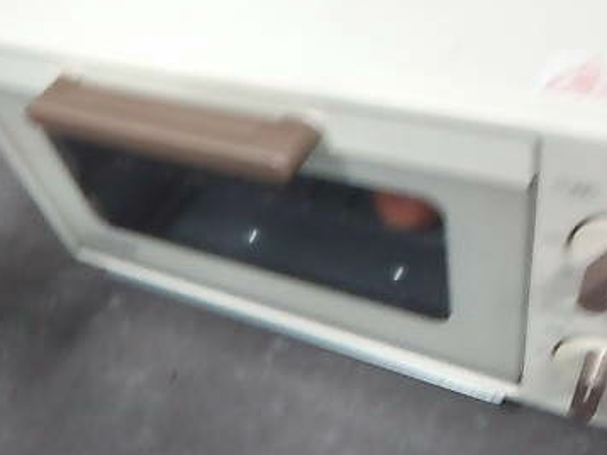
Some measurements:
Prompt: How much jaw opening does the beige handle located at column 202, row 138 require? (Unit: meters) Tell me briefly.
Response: Best guess: 0.023 meters.

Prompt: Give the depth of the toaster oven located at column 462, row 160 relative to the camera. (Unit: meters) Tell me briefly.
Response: About 0.271 meters.

